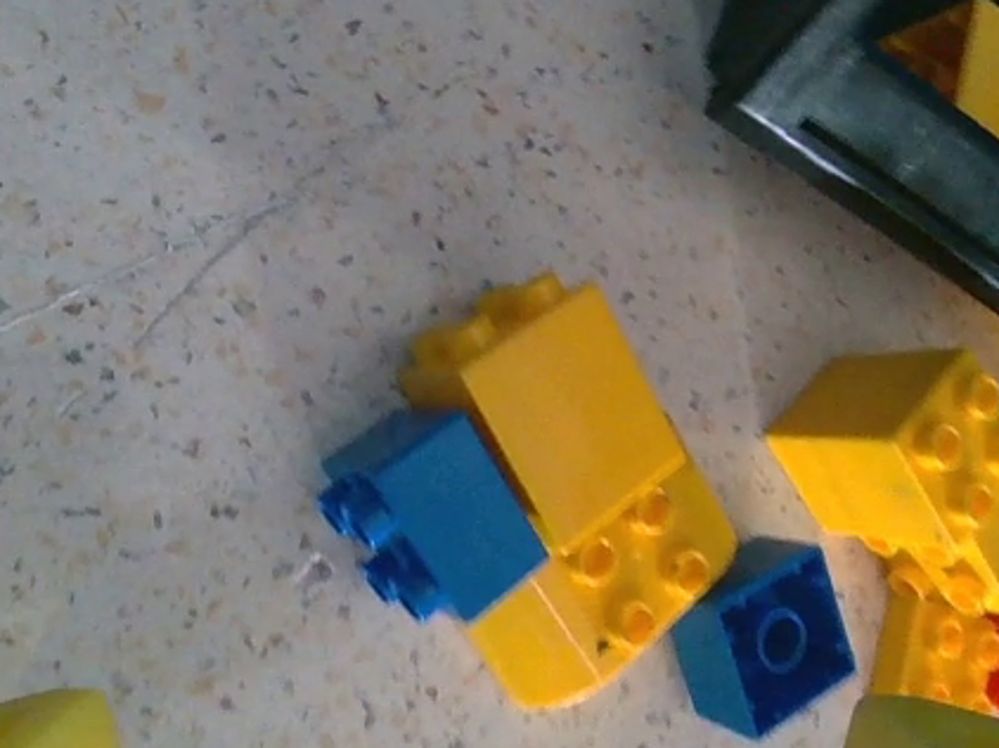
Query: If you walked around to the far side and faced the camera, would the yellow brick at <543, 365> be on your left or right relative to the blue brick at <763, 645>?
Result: right
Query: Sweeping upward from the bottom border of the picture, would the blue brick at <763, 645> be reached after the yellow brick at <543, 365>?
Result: no
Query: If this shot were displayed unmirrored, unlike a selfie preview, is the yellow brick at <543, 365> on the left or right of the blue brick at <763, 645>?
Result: left
